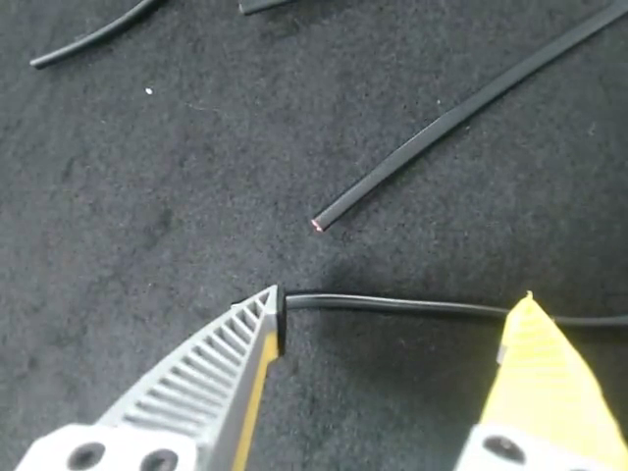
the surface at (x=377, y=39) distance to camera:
14 cm.
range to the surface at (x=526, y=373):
9 cm.
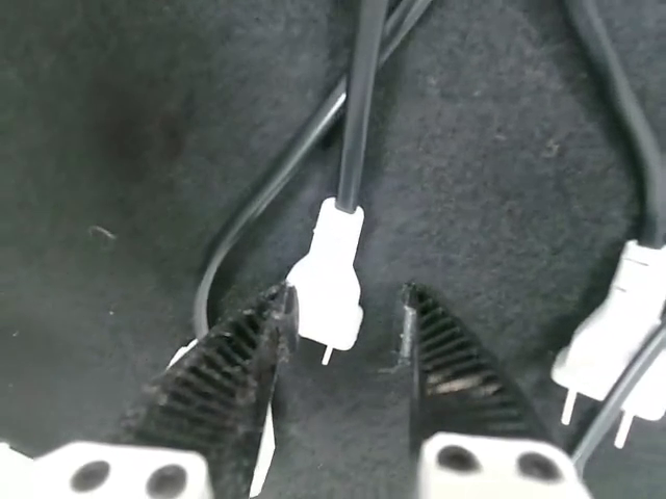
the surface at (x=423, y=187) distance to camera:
10 cm.
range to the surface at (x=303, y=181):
10 cm.
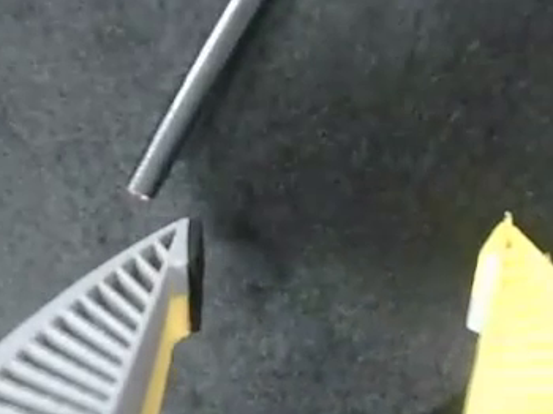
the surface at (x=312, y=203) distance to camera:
12 cm.
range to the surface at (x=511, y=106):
11 cm.
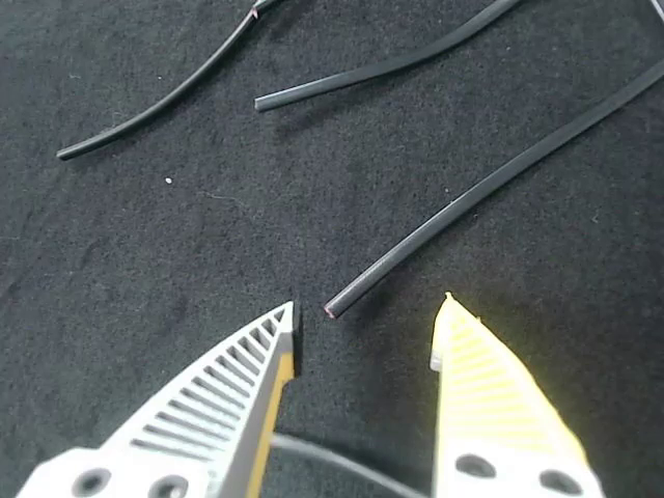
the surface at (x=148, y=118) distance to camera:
17 cm.
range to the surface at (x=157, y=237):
16 cm.
